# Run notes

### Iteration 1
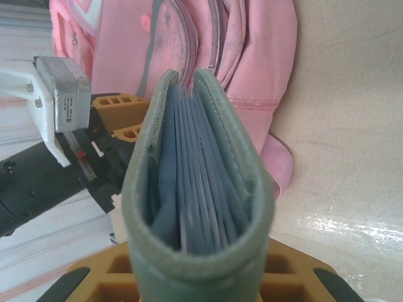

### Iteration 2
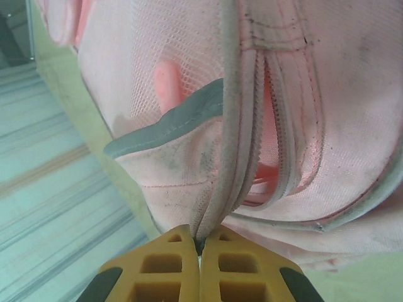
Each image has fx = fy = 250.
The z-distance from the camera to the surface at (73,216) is 589 mm.
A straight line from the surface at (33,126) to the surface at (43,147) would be 56 mm long.
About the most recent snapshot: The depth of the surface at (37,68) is 589 mm.
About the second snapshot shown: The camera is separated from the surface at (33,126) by 590 mm.
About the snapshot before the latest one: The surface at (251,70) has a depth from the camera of 175 mm.
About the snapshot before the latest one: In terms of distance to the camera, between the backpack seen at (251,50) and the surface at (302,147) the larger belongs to the surface at (302,147).
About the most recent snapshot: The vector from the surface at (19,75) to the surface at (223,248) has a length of 724 mm.
